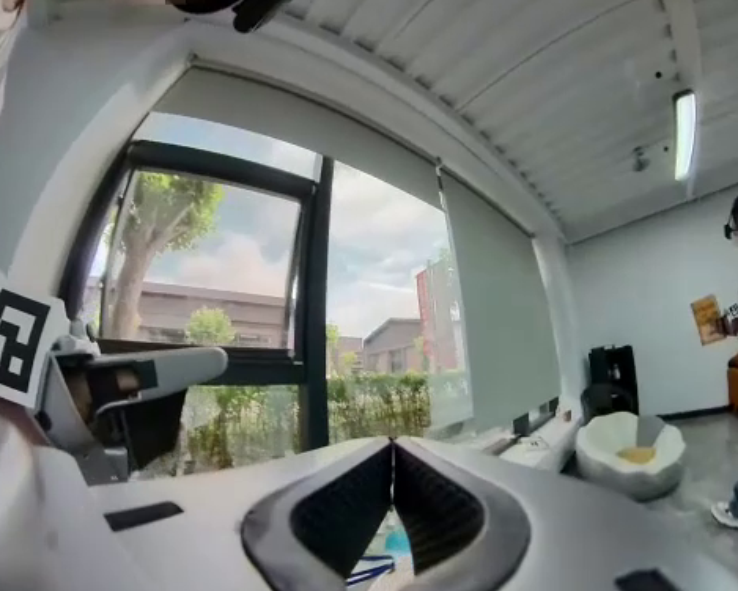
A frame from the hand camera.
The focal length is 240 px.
Tell which is farther away: the point at x=172, y=288 or the point at x=194, y=445. The point at x=172, y=288.
How distant is the point at x=564, y=209 from the point at x=565, y=236 in centimeters? No need to be exact. 59 cm.
Say which is more distant from the camera: the point at x=564, y=209 or the point at x=301, y=392. The point at x=564, y=209.
how far is it the point at x=430, y=186 to the point at x=301, y=392
(Unit: centimeters) No need to be exact. 150 cm.
Checking: how far is the point at x=430, y=186 from my camera right now in centimeters? No need to be exact. 156 cm.
I'd like to know how much farther the point at x=565, y=236 is than the point at x=359, y=277 from where the camera is. (Unit: centimeters) No need to be exact. 177 cm.
Find the distance between the point at x=359, y=277 and the point at x=194, y=445. (Unit: centimeters) No need to be exact. 92 cm.
